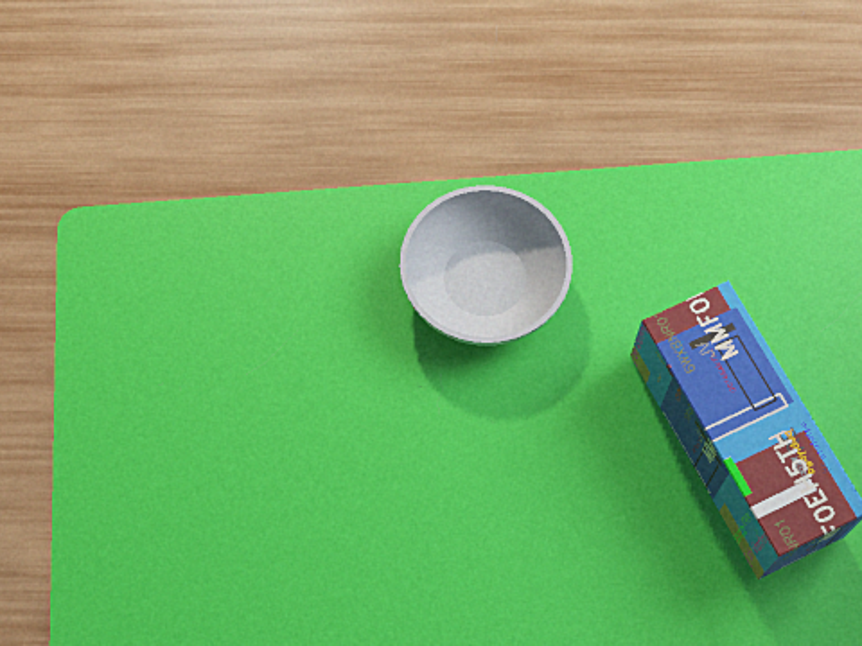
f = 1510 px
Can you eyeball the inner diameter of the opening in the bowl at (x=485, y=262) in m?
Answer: approx. 0.093 metres
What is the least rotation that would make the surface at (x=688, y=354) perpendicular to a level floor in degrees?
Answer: approx. 90°
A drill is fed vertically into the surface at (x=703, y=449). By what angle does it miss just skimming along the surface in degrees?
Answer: approx. 0°
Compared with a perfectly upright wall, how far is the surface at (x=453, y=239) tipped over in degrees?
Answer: approx. 66°
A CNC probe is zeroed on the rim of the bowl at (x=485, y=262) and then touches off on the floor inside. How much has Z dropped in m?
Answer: approx. 0.023 metres
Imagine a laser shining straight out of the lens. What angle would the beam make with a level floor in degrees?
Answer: approx. 68°
